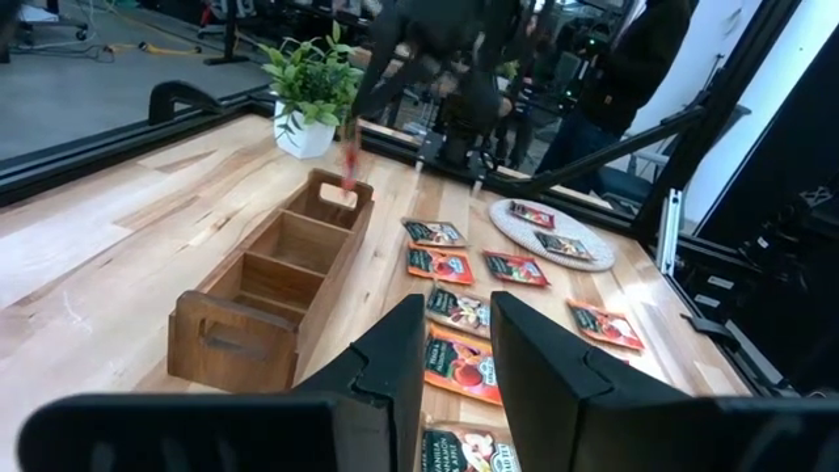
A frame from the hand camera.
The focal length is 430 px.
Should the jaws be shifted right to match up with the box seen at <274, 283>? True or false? False.
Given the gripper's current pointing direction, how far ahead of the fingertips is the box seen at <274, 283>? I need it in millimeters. 204 millimeters.
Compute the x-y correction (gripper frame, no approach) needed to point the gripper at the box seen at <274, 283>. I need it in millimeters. Left 127 millimeters; down 90 millimeters.
